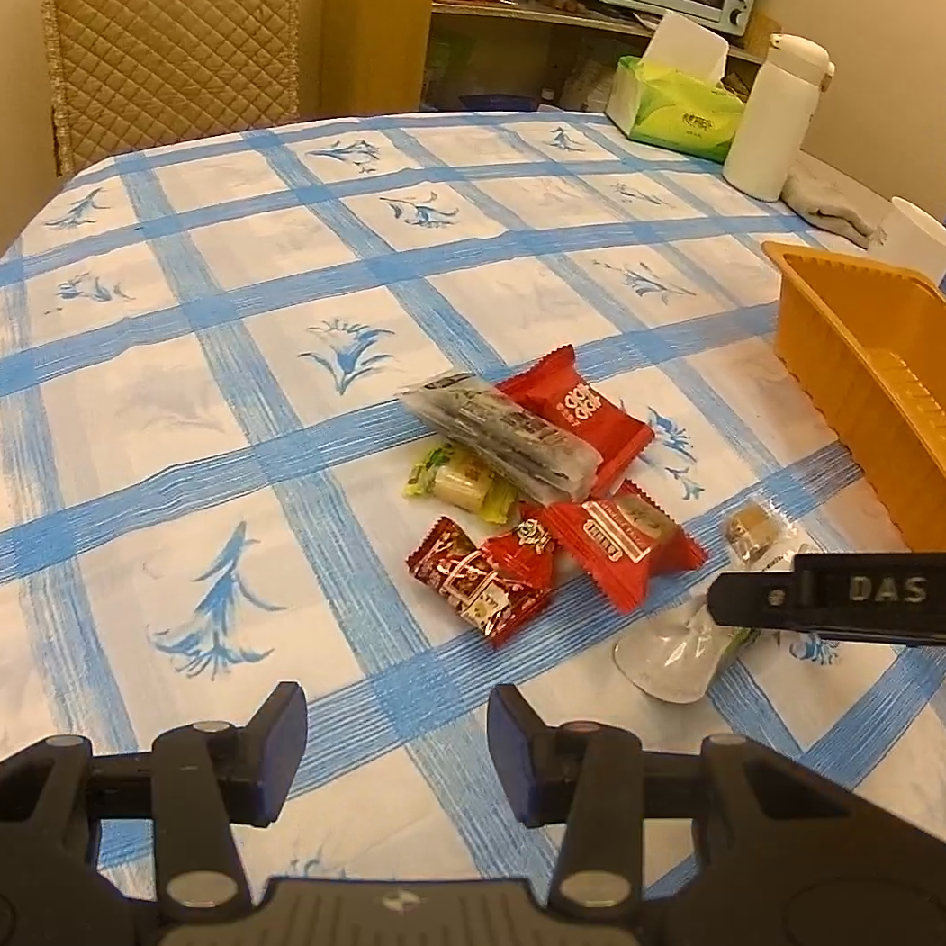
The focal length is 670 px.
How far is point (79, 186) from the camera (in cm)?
43.7
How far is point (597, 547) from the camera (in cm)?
24.4
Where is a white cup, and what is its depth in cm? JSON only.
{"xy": [909, 238], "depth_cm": 43.6}
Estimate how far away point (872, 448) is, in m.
0.312
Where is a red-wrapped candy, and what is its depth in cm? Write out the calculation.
Position in the image: (554, 392)
Edges: (535, 365), (628, 466)
Size in the image = sqrt((628 - 535)^2 + (466 - 365)^2) = 137 px
True size: about 6.3 cm
Depth = focal length * true size / size in the image = 670 * 6.3 / 137 = 30.8 cm
